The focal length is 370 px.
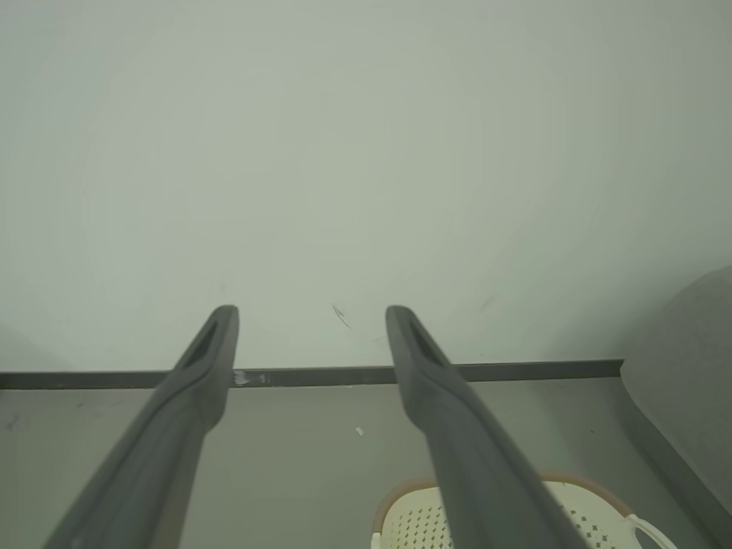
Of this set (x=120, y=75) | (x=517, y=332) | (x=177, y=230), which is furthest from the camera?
(x=517, y=332)

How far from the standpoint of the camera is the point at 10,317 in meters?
0.596

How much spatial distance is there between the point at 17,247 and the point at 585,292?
3.070 ft

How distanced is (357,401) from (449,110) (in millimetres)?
508

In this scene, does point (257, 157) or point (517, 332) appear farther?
point (517, 332)

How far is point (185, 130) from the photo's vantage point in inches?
18.30

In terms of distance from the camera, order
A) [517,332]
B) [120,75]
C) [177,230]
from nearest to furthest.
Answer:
1. [120,75]
2. [177,230]
3. [517,332]

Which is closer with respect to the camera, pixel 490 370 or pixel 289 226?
pixel 289 226

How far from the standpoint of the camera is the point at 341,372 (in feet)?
2.389

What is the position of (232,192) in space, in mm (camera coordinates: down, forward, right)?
(-116, 515, -188)

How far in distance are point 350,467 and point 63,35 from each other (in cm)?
70.2

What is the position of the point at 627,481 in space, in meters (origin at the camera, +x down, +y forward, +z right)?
(0.333, 0.614, 0.421)

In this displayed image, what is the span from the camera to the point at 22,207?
1.626ft

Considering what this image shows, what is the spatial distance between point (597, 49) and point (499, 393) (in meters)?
0.572

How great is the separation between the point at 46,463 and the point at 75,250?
347mm

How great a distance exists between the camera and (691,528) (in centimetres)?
55.5

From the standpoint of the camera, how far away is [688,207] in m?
0.597

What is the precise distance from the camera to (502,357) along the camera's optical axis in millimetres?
741

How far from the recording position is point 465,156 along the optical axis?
0.518 metres

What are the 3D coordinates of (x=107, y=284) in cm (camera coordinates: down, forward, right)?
(1.7, 58.1, -43.8)

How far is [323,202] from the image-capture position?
0.536 m

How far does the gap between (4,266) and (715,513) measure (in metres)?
1.153

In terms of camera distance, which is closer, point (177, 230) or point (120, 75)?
point (120, 75)
